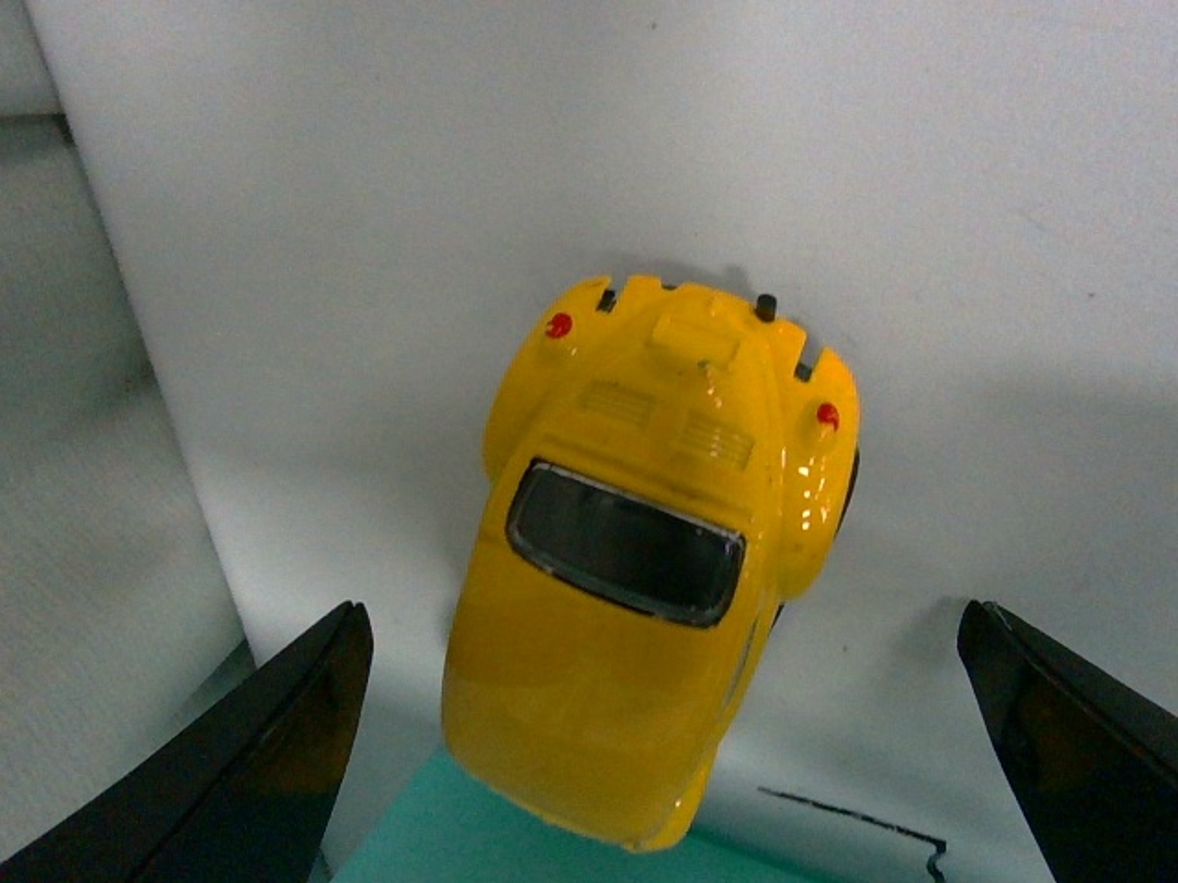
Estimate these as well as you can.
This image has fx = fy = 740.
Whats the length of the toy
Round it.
about 3 inches

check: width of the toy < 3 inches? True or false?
true

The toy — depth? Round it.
about 3 inches

